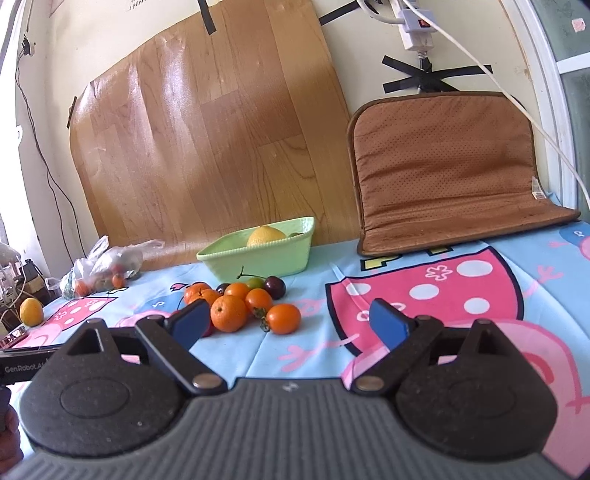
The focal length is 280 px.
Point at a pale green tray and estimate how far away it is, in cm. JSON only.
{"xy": [283, 257], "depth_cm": 34.9}
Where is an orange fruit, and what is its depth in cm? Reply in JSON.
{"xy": [228, 310], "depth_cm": 25.0}
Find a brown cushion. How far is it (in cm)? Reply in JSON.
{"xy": [445, 167], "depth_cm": 40.8}
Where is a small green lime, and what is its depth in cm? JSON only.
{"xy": [254, 282], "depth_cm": 30.6}
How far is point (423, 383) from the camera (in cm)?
5.1
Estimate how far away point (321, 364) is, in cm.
18.2
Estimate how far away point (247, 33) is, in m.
0.419
